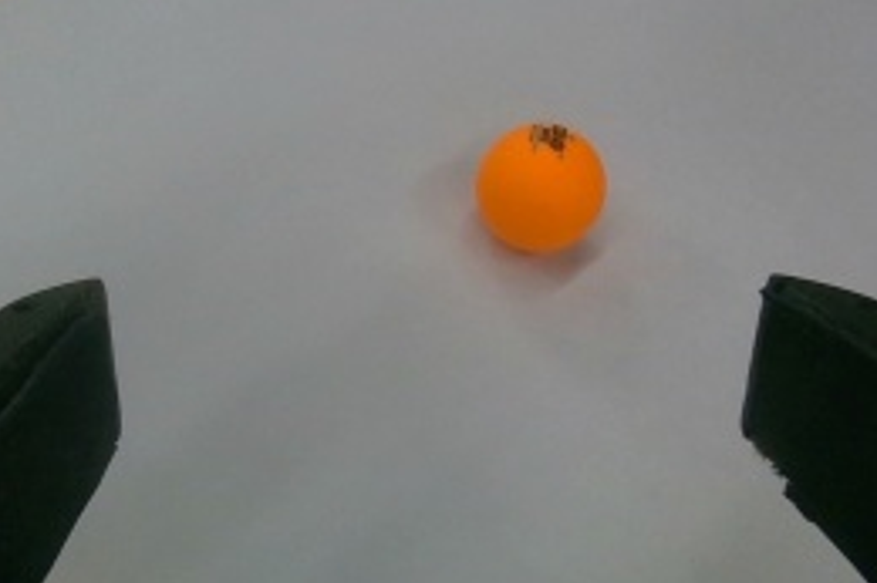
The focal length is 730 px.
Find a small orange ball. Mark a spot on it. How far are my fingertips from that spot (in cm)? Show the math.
Where the fingertips would meet: at (420, 314), depth ≈ 11.4 cm
Small orange ball: at (541, 187), depth ≈ 21.3 cm
Forward = object depth - fingertip depth = 21.3 - 11.4 = 9.9 cm
Right of the fingertips ≈ 4.4 cm
Down from the fingertips ≈ -3.1 cm
Total distance = √(forward² + right² + down²) = √(9.9² + 4.4² + (-3.1)²) = 11.3 cm
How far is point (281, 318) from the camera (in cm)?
22.3
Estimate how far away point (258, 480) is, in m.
0.194
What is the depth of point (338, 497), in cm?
19.3
